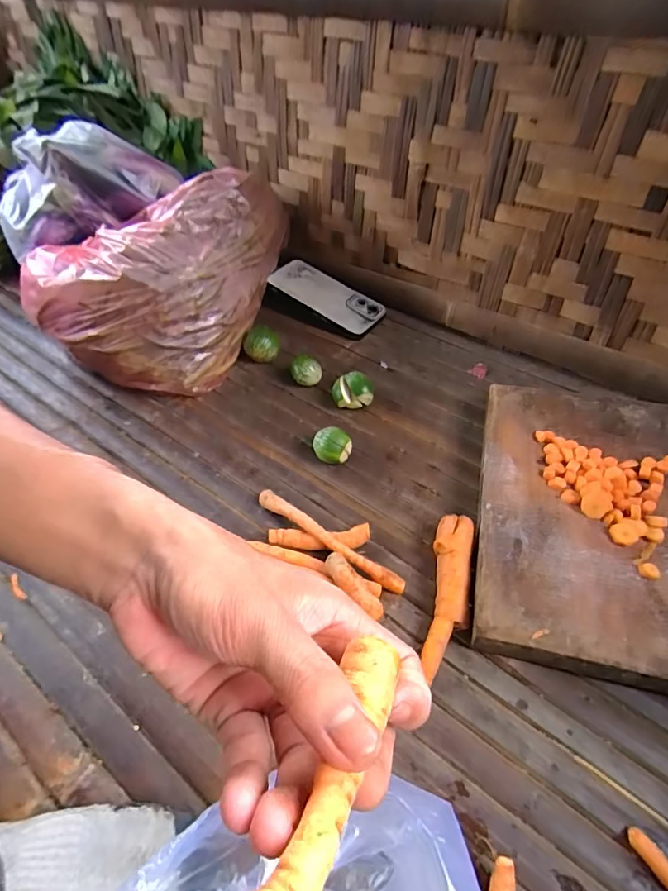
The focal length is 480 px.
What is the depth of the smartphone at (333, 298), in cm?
68.3
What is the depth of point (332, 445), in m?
0.489
